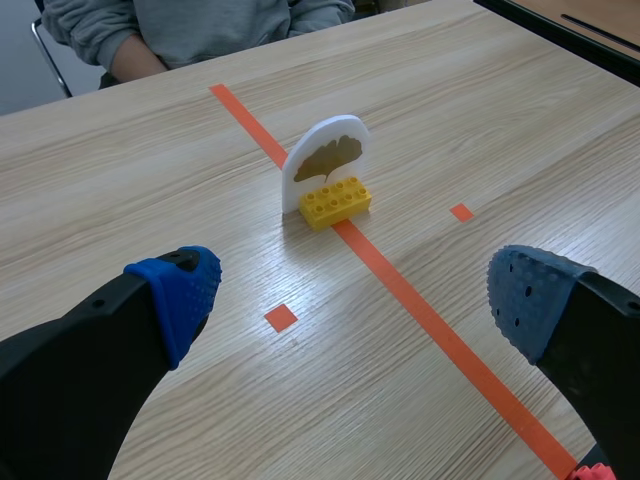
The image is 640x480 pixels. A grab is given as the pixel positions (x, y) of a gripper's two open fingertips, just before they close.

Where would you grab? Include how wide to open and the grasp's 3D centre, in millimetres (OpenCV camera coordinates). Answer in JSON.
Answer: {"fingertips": [[297, 138], [375, 155]], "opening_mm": 70, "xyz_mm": [11, -88, 347]}

